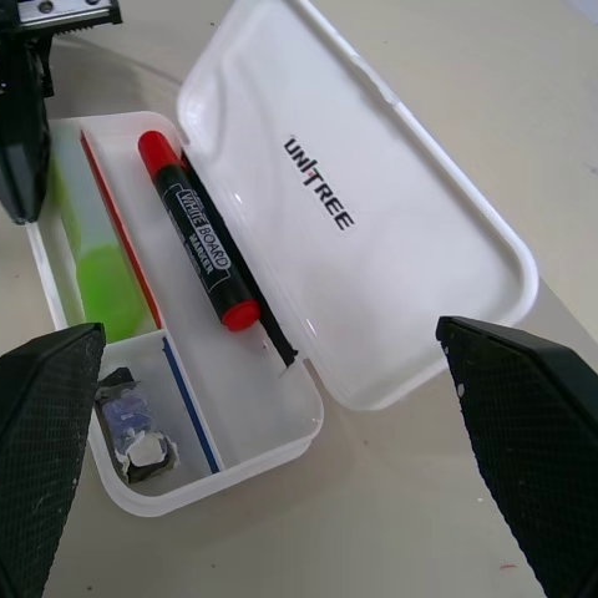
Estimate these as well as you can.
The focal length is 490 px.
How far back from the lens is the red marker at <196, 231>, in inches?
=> Roughly 8.9 inches.
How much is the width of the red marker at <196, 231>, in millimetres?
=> Roughly 16 millimetres.
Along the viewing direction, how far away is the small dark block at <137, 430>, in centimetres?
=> Roughly 17.7 centimetres.
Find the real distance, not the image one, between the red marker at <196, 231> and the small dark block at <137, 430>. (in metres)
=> Roughly 0.094 metres.
